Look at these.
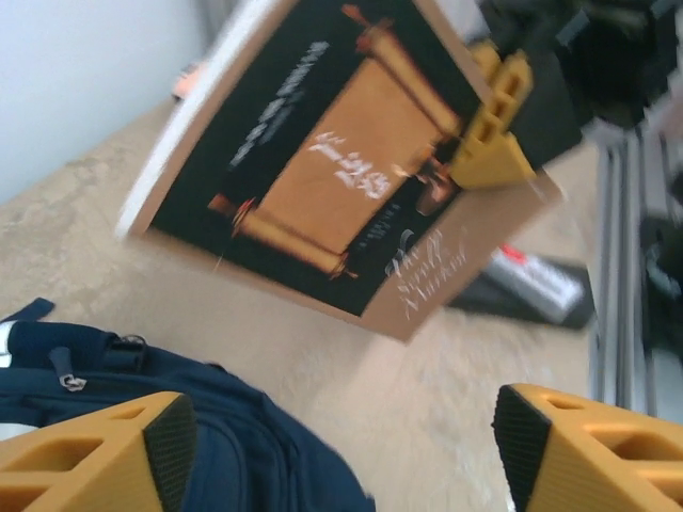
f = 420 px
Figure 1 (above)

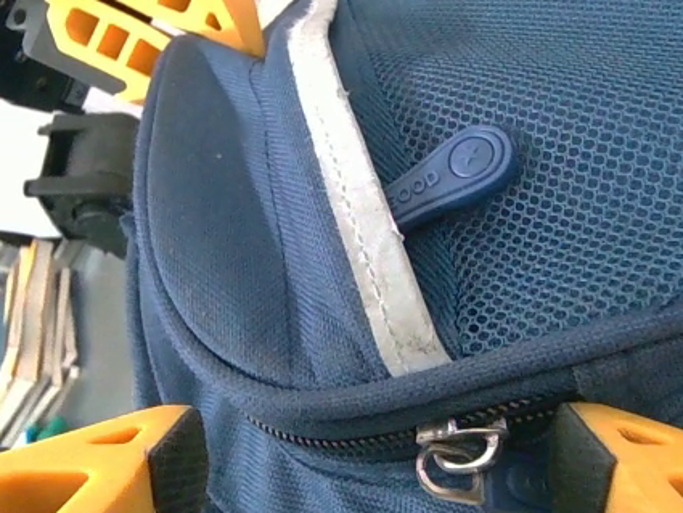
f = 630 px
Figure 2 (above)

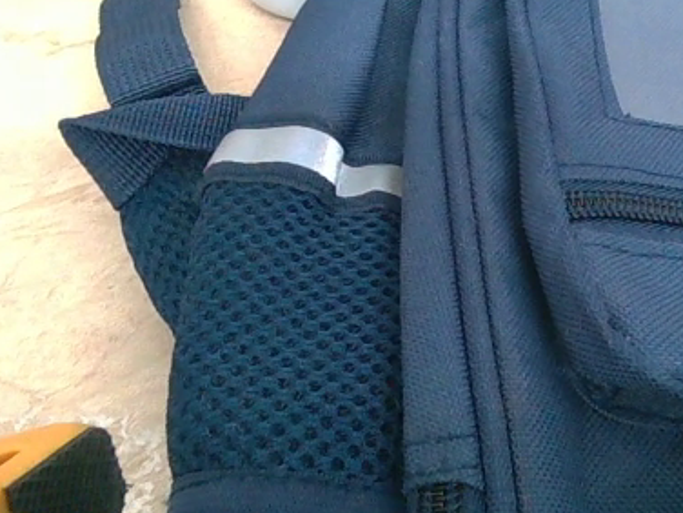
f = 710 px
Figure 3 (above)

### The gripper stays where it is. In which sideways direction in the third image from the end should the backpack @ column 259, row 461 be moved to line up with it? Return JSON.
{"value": "right"}

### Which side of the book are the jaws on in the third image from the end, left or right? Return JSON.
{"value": "right"}

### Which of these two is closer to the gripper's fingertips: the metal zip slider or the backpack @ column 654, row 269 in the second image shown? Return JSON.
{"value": "metal zip slider"}

